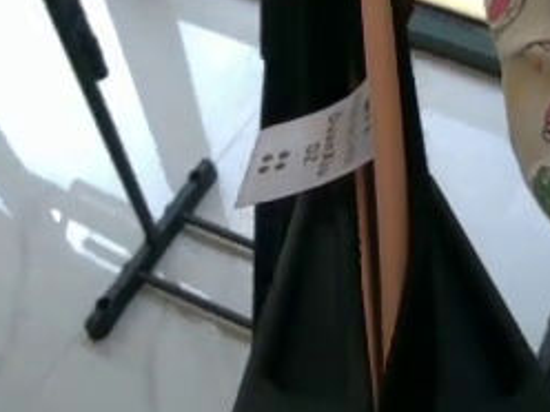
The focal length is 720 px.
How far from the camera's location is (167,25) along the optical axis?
5.591ft

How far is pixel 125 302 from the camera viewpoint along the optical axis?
4.246 feet

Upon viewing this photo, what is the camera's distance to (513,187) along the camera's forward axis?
142.6 centimetres

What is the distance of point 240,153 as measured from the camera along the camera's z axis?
1464 mm

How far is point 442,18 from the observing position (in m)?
1.62

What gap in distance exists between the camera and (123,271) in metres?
1.31

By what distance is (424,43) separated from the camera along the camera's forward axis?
1605 millimetres
